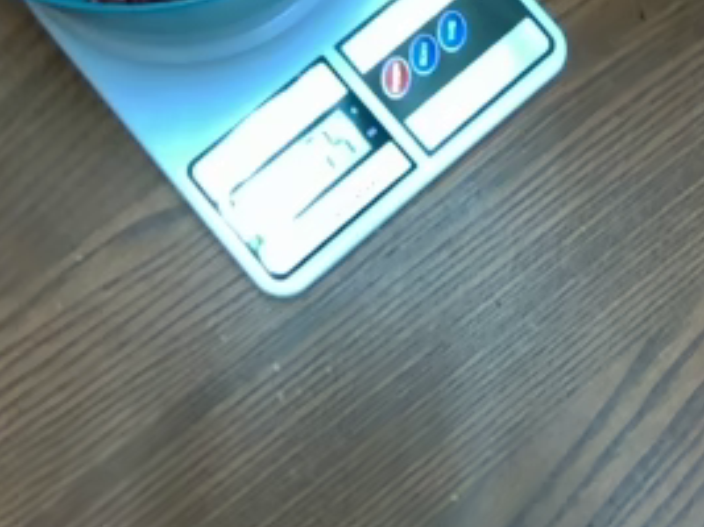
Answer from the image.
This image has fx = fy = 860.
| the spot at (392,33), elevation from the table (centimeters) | 2.2 |
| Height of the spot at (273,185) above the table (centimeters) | 1.9 |
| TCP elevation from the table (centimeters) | 23.4 |
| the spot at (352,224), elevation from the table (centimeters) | 1.5 |
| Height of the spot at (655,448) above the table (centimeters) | 0.0 |
